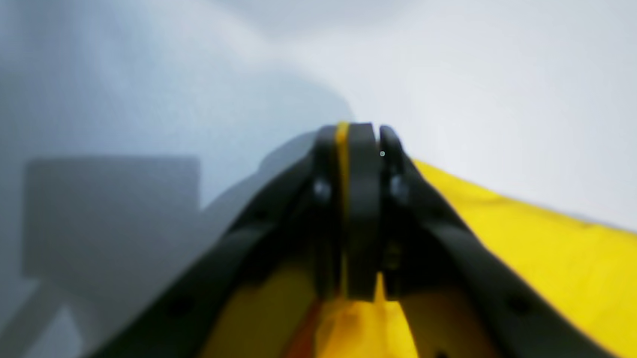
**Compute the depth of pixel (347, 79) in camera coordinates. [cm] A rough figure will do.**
12

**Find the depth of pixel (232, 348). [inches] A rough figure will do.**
3

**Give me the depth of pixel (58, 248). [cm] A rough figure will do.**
13

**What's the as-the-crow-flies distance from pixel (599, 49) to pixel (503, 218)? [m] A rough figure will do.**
0.06

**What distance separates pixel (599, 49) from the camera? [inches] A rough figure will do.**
5

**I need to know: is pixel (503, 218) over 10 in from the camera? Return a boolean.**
false

